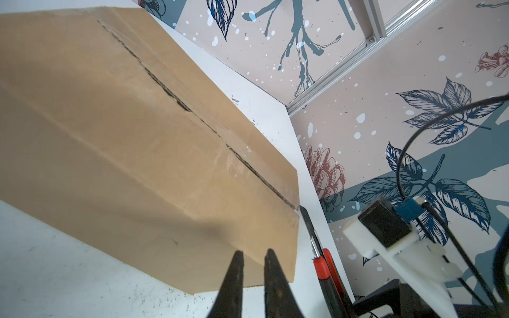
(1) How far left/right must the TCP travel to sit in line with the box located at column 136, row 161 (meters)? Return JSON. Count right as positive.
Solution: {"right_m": -0.066}
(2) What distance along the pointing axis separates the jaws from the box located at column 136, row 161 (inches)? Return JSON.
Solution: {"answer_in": 1.2}
